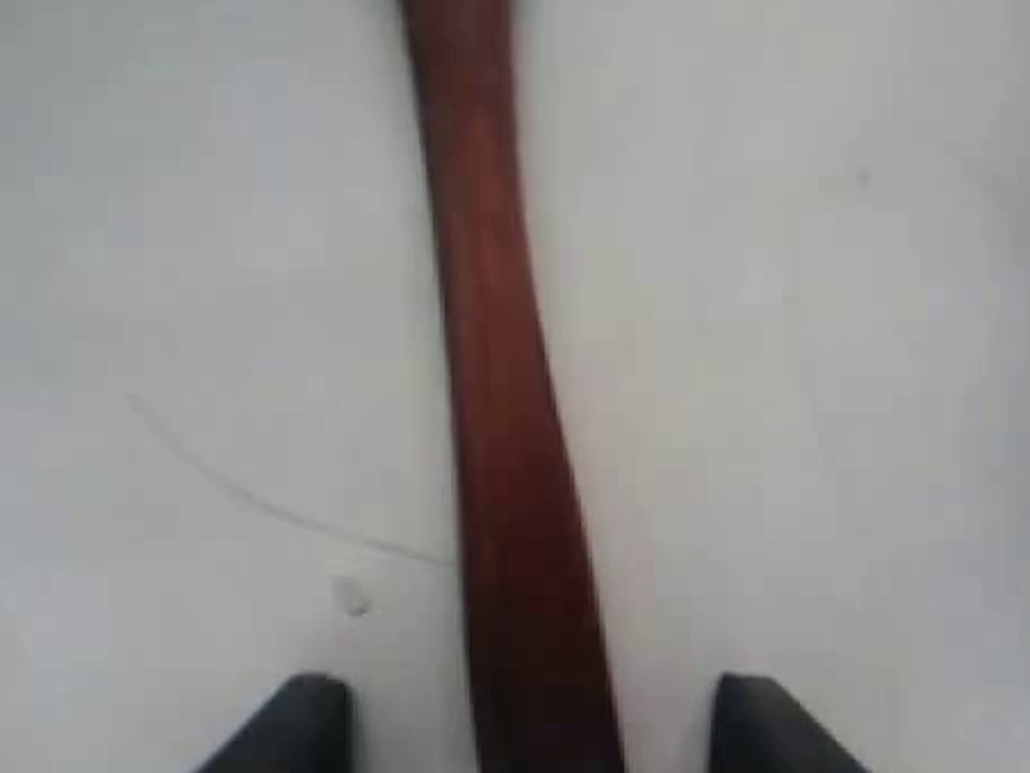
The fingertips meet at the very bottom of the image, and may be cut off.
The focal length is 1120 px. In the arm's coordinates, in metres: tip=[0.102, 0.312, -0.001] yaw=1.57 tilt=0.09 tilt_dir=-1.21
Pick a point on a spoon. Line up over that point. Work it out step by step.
Spoon: at (511, 527)
Going straight down, the gripper lands at: (536, 757)
Offset right in the image ≈ -0.003 m
Offset up in the image ≈ 0.029 m
Image right, in the arm's axes = (cos(yaw), sin(yaw)) = (cos(1.57), sin(1.57)) = (0.001, 1.000)
Image up, in the arm's axes = (-sin(yaw), cos(yaw)) = (-1.000, 0.001)
Move = offset right × image right + offset up × image up = -0.003 × (0.001, 1.000) + 0.029 × (-1.000, 0.001) = (-0.029, -0.003) m
New position = tip + move = (0.102, 0.312) + (-0.029, -0.003) = (0.073, 0.309) m
Distance to move = √((-0.029)² + (-0.003)²) = 0.029 m
Lined up before the move (within 0.02 m)? 0.029 ≥ 0.02, so no
